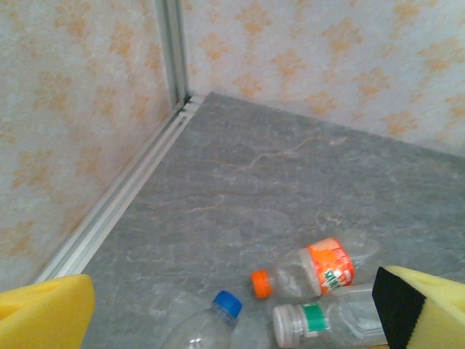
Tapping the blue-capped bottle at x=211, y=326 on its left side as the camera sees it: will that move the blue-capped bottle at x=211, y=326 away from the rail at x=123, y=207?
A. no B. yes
B.
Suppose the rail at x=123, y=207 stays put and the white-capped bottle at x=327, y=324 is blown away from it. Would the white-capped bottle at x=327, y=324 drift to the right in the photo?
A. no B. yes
B.
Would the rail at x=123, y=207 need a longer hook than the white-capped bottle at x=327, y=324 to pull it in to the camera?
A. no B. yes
B.
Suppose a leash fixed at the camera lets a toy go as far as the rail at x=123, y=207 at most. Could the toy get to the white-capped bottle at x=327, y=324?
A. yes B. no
A.
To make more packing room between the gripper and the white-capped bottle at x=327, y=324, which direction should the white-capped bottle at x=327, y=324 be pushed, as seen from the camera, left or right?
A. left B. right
B.
